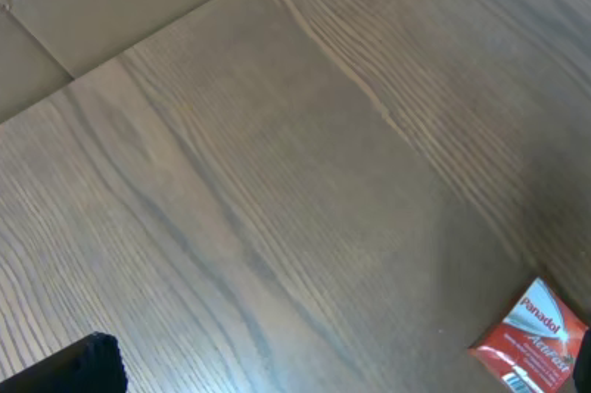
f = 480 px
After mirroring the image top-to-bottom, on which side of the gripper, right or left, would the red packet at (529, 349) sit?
right
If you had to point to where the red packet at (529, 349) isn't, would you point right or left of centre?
left
